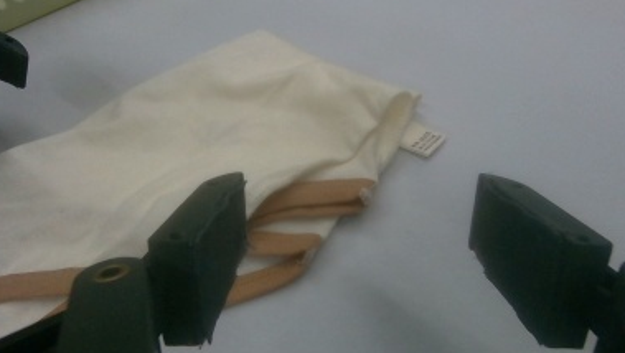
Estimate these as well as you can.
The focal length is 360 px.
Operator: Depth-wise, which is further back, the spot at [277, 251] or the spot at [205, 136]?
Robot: the spot at [205, 136]
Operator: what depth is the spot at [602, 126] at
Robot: ~18.1 centimetres
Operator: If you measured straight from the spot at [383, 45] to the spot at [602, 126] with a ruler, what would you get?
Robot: ~13.8 centimetres
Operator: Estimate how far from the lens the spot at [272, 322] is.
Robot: ~13.9 centimetres
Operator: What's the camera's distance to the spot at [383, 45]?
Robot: ~24.6 centimetres
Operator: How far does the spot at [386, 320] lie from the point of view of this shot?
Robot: ~13.4 centimetres
